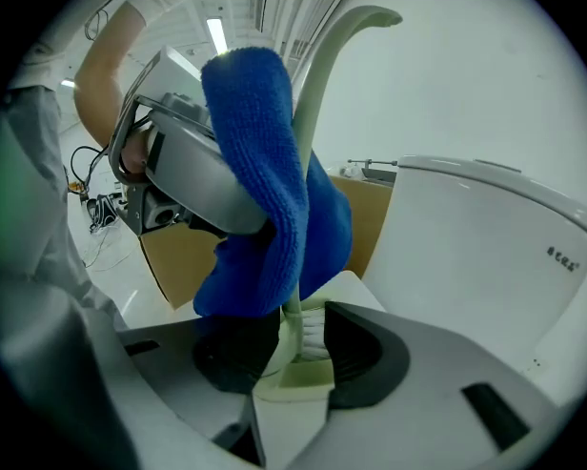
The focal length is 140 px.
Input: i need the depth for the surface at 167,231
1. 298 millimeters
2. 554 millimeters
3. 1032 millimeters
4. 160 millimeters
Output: 1
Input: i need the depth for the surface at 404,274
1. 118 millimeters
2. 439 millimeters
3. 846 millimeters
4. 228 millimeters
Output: 4
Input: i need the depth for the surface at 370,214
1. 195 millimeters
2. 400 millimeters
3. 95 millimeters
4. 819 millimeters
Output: 2
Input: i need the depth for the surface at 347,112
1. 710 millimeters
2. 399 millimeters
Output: 1
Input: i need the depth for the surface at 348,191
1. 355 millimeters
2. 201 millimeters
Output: 1
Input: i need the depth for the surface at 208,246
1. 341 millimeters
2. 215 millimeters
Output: 1
